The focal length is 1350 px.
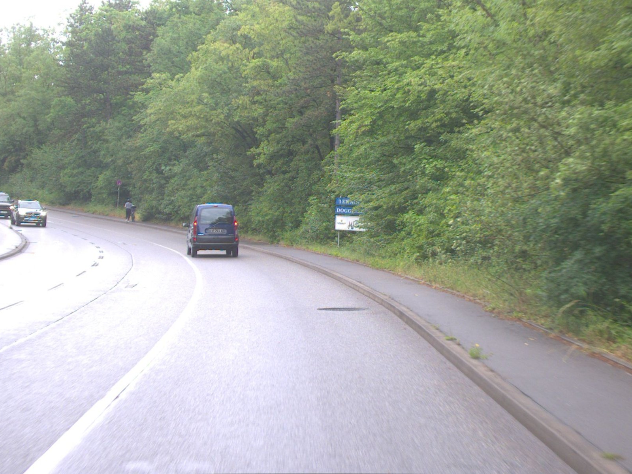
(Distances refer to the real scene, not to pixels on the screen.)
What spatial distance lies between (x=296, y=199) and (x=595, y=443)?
51.1m

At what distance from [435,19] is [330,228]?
1300 centimetres

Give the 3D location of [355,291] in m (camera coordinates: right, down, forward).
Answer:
(0.78, 1.06, 26.62)

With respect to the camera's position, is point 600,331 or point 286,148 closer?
point 600,331

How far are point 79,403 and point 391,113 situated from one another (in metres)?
26.5

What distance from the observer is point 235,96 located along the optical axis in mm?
63832

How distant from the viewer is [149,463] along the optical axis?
825 cm

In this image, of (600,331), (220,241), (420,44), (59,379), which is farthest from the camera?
(220,241)

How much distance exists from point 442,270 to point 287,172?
114 ft

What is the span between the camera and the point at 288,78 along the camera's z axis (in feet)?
187

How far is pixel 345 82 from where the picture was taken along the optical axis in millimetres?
55369

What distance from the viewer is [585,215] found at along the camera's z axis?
1513 centimetres

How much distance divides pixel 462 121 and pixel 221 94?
30.4 m

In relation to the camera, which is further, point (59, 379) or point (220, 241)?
point (220, 241)

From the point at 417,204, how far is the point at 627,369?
2258 cm

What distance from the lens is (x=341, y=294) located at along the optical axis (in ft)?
85.0

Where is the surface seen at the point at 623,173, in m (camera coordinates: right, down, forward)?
(3.49, -0.72, 15.40)

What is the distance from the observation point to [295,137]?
2249 inches

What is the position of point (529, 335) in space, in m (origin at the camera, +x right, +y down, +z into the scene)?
(2.52, 1.16, 15.98)

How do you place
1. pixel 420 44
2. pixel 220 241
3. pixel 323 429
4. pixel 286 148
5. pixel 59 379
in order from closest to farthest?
pixel 323 429 < pixel 59 379 < pixel 420 44 < pixel 220 241 < pixel 286 148

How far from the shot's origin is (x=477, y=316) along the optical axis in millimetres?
18932

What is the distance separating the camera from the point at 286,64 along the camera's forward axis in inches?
2216
